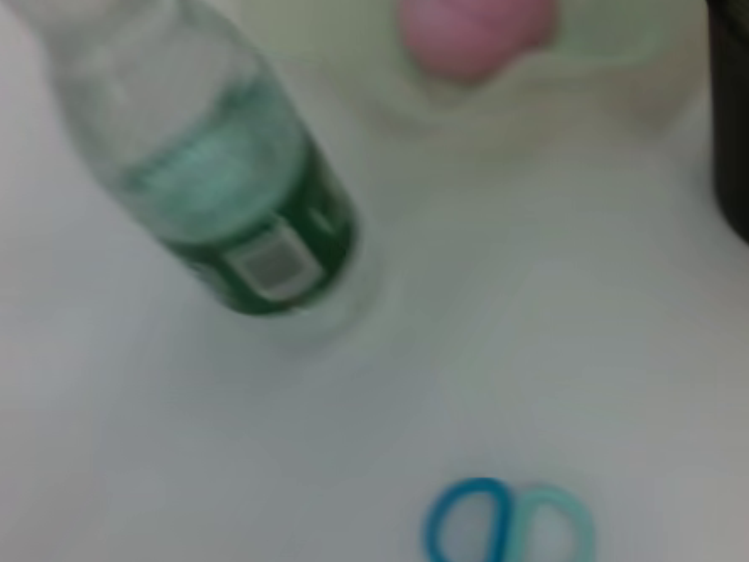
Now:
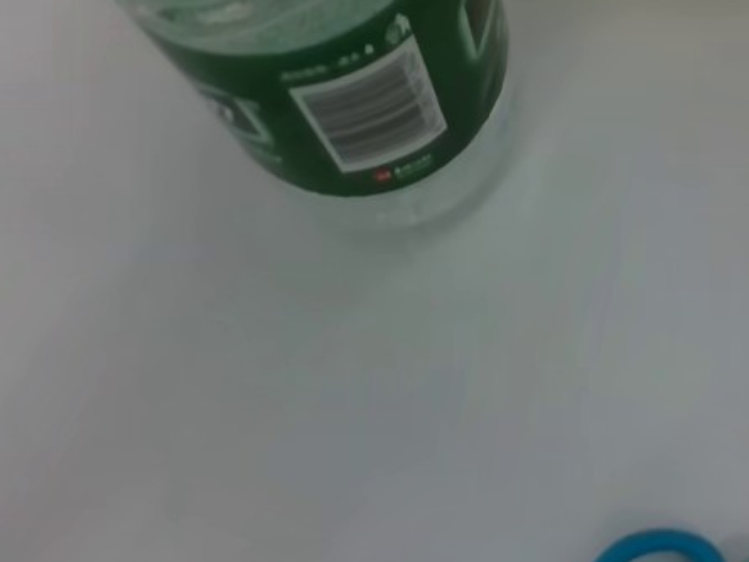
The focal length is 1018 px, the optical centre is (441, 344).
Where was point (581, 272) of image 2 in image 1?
[421, 350]
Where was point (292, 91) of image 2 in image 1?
[227, 258]
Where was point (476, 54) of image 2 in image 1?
[330, 231]
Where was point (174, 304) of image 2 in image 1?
[186, 402]
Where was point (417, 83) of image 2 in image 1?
[300, 250]
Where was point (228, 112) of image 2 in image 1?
[196, 272]
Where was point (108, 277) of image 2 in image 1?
[146, 392]
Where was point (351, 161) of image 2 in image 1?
[270, 294]
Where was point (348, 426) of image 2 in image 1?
[292, 456]
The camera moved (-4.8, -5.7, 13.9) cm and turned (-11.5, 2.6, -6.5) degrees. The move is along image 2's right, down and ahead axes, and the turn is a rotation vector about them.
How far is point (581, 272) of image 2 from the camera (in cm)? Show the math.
Match in image 1: (421, 350)
Lens distortion: small
Without the rotation = (421, 350) rotated by (11.5, -2.6, 6.5) degrees = (385, 138)
Parallax in x = 385 - 581 = -196 px
Pixels from centre = 385 - 441 = -56 px
Depth = (focal length * move right - pixels from centre * move ahead) / parallax = (1018 * (-4.8) - (-56) * 13.9) / (-196) = (-4886.4 - (-778.4)) / (-196) = -4108 / (-196) = 21.0 cm
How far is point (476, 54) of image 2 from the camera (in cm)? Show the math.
Match in image 1: (330, 231)
Lens distortion: small
Without the rotation = (330, 231) rotated by (11.5, -2.6, 6.5) degrees = (303, 0)
Parallax in x = 303 - 476 = -173 px
Pixels from centre = 303 - 441 = -138 px
Depth = (focal length * move right - pixels from centre * move ahead) / parallax = (1018 * (-4.8) - (-138) * 13.9) / (-173) = (-4886.4 - (-1918.2)) / (-173) = -2968.2 / (-173) = 17.2 cm
